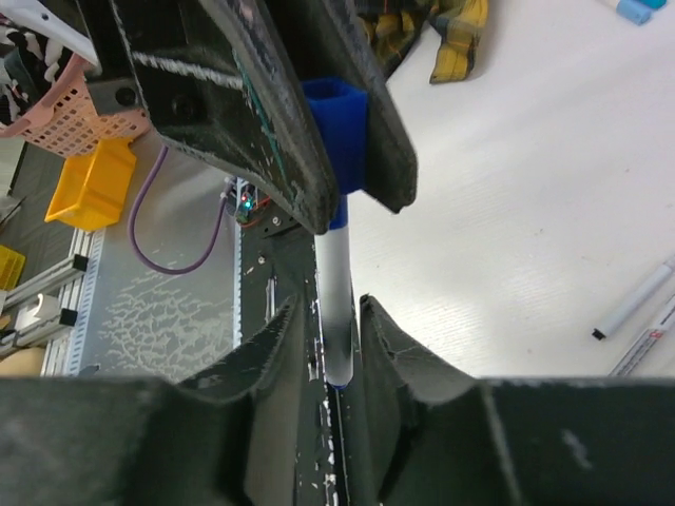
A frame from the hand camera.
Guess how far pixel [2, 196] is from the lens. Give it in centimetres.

About 381.7 centimetres.

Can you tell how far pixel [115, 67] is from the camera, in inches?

About 5.0 inches.

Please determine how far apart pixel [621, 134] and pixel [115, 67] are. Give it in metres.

About 0.386 metres.

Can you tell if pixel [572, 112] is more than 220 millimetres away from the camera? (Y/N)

Y.

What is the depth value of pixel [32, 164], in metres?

About 3.883 metres.

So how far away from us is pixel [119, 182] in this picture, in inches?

About 30.1 inches.

